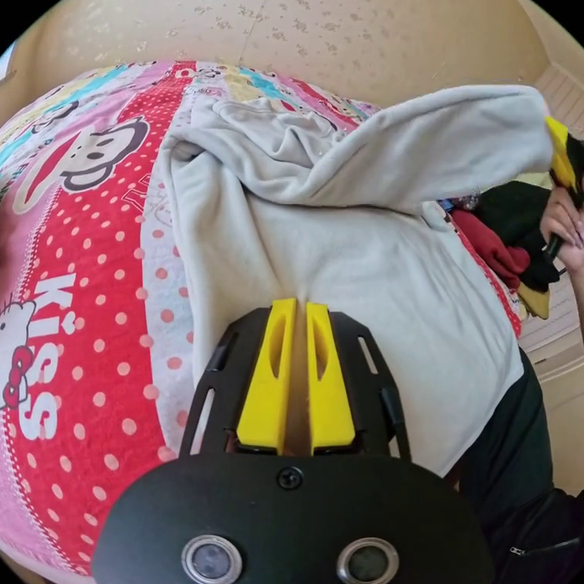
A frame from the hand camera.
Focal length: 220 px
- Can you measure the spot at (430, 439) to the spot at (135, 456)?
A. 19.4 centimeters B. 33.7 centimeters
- A
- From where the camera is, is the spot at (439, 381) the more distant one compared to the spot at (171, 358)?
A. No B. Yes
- B
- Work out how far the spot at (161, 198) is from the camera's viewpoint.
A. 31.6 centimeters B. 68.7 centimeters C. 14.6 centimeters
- C
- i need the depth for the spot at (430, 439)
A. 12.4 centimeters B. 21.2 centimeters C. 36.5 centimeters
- A
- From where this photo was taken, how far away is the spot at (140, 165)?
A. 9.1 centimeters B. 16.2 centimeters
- B
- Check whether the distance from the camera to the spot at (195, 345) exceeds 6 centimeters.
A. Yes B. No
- A
